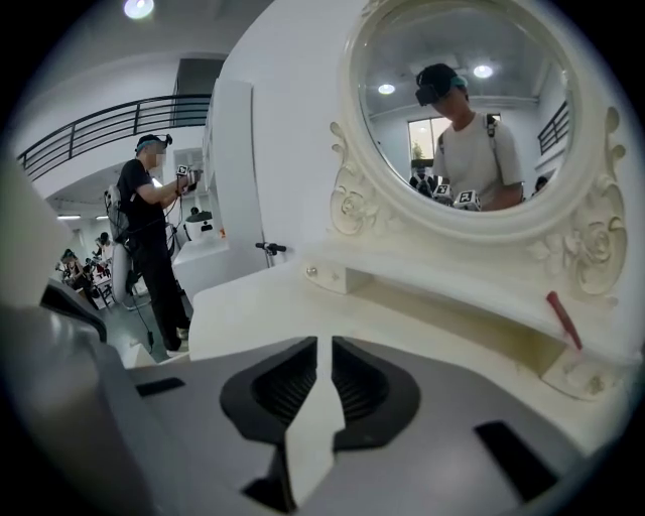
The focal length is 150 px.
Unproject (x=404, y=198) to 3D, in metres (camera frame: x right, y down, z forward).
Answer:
(0.159, -0.122, 0.267)

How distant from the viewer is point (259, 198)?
3.010ft

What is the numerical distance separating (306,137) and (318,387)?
0.657 meters

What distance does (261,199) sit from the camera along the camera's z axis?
2.934 ft

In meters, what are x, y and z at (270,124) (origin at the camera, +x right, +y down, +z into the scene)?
(-0.269, -0.689, 0.597)

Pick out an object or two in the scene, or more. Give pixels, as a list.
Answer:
- oval mirror (464,111)
- red stick (563,319)

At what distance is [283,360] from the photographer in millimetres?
72

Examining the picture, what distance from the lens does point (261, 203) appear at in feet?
2.972

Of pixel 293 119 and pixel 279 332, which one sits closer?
pixel 279 332

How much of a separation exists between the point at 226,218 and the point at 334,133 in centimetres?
80.2

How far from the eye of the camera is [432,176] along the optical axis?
0.779ft

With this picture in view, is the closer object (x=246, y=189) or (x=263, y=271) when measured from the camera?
(x=263, y=271)

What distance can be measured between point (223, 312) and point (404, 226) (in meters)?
0.437

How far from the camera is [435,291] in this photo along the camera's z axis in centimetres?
18.0

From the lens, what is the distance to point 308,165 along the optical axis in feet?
1.590

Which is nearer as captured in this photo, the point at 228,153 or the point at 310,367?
the point at 310,367

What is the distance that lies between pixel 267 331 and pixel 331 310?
0.125 m

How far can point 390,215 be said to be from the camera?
0.310 metres
